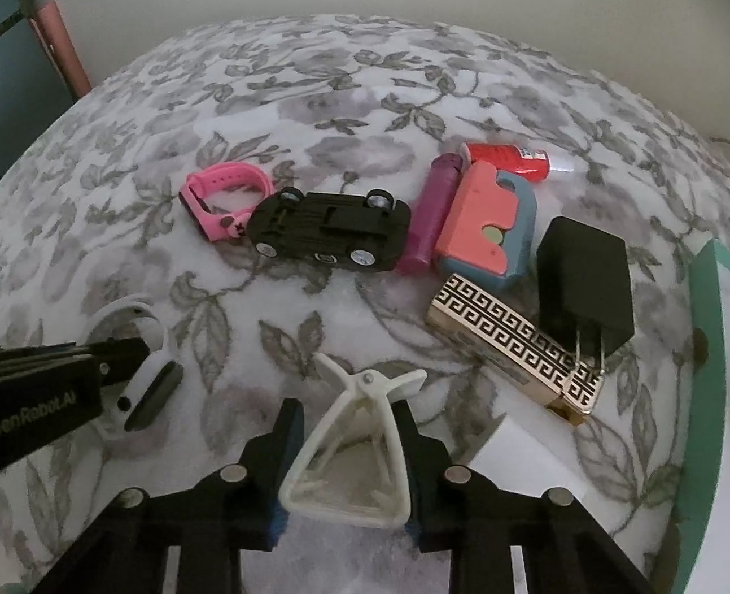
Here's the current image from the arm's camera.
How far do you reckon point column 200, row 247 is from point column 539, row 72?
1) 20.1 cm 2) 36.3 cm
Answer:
2)
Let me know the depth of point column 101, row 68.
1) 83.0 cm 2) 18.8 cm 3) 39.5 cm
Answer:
1)
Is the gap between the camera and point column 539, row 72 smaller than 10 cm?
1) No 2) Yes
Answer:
1)
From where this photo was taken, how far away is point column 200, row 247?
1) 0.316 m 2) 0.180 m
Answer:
2)
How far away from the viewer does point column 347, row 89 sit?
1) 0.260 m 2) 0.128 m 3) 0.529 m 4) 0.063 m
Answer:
1)
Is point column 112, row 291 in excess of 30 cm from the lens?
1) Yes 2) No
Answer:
2)
